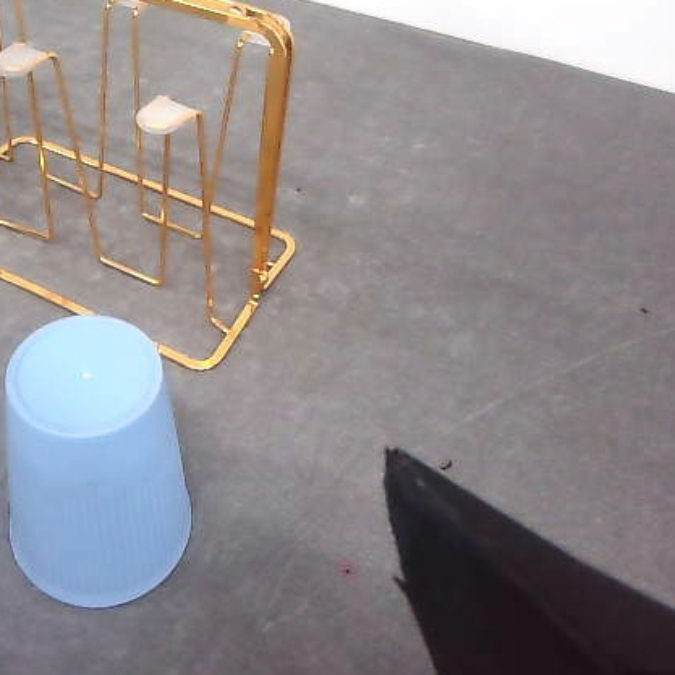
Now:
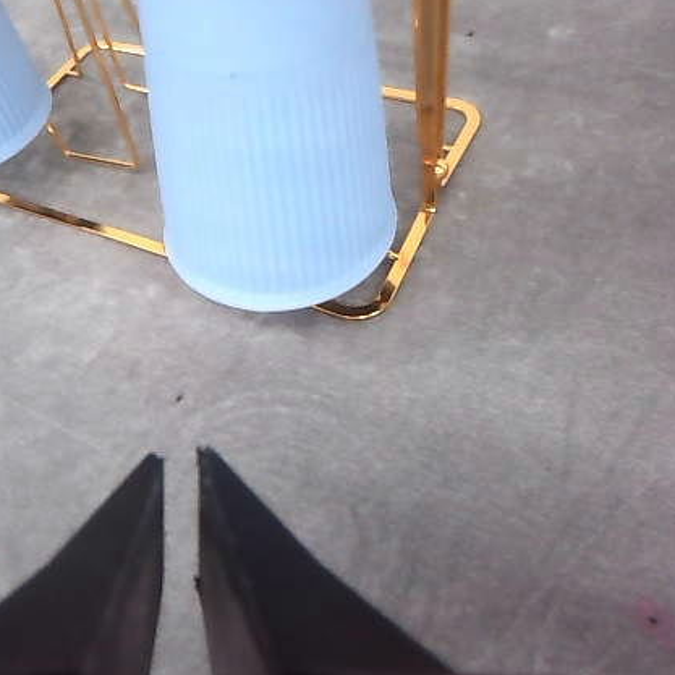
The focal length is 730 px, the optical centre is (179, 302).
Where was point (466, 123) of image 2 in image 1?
[286, 249]
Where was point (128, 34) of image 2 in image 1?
[52, 136]
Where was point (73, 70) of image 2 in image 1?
[5, 154]
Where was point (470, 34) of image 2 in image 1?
[298, 189]
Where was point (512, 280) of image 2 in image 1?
[298, 358]
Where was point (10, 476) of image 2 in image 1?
out of view
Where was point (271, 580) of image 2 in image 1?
on the gripper
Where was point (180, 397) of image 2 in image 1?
hidden
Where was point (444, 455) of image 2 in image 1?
[239, 463]
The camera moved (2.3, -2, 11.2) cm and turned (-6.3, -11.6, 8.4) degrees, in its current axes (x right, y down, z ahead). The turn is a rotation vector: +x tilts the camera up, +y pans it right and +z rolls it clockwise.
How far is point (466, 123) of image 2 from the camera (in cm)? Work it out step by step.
Match in image 1: (286, 249)
Lens distortion: small
Corrected for the turn = (286, 249) rotated by (6.3, 11.6, -8.4) degrees = (431, 135)
Parallax in x = 431 - 466 = -35 px
Pixels from centre = 431 - 179 = 252 px
Depth = (focal length × move right - pixels from centre × move ahead) / parallax = (730 × 2.3 - 252 × 11.2) / (-35) = (1679 - 2822.4) / (-35) = -1143.4 / (-35) = 32.7 cm
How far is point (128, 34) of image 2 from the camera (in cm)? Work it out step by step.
Match in image 1: (52, 136)
Lens distortion: small
Corrected for the turn = (52, 136) rotated by (6.3, 11.6, -8.4) degrees = (170, 63)
Parallax in x = 170 - 128 = 42 px
Pixels from centre = 170 - 179 = -9 px
Depth = (focal length × move right - pixels from centre × move ahead) / parallax = (730 × 2.3 - (-9) × 11.2) / 42 = (1679 - (-100.8)) / 42 = 1779.8 / 42 = 42.4 cm
